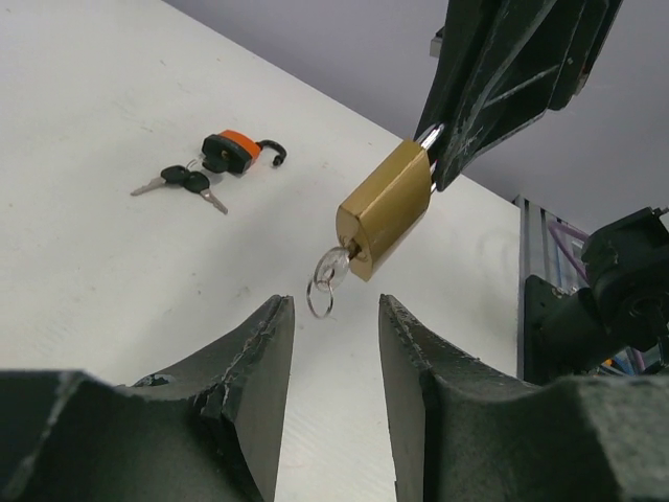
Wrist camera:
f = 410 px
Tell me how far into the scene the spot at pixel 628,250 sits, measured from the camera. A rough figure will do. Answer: approx. 322 millimetres
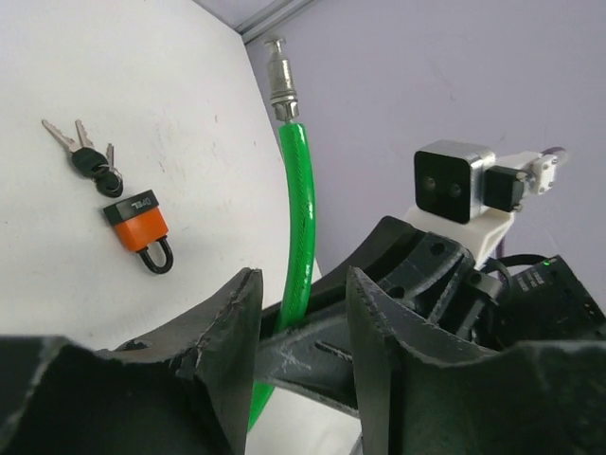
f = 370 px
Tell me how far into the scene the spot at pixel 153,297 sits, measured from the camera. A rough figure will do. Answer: approx. 318 millimetres
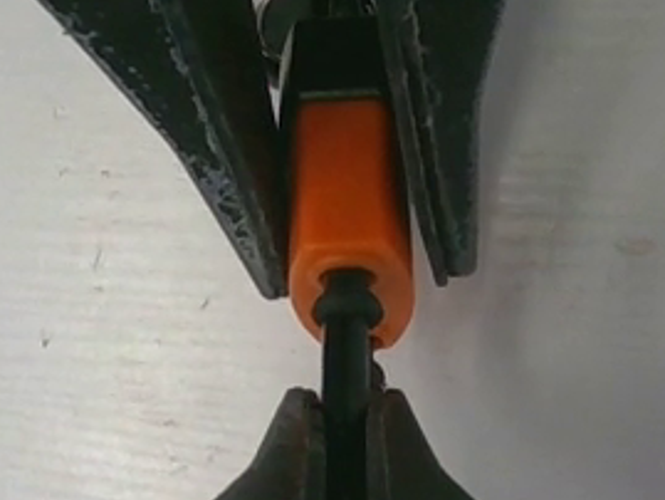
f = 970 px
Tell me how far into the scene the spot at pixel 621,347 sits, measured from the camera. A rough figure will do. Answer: approx. 185 millimetres
